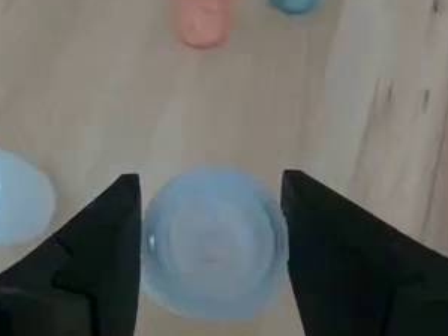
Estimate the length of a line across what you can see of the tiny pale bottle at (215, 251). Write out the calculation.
True size ~ 3.3 cm
Edge pixels: (215, 168), (215, 320)
Size in pixels = 320 - 168 = 152 px
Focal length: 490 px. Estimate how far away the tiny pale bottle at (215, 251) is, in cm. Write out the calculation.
Distance from the camera = focal length * true size / size in pixels = 490 * 3.3 / 152 = 10.6 cm
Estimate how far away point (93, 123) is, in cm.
21.2
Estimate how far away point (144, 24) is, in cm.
22.4
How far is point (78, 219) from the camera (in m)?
0.08
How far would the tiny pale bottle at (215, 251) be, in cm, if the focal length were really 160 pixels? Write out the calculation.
Distance from the camera = focal length * true size / size in pixels = 160 * 3.3 / 152 = 3.5 cm
